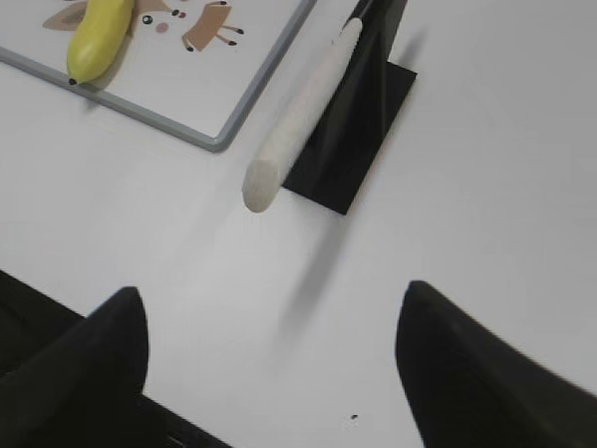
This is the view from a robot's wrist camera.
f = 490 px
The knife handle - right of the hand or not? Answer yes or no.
yes

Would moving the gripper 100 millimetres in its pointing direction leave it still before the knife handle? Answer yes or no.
yes

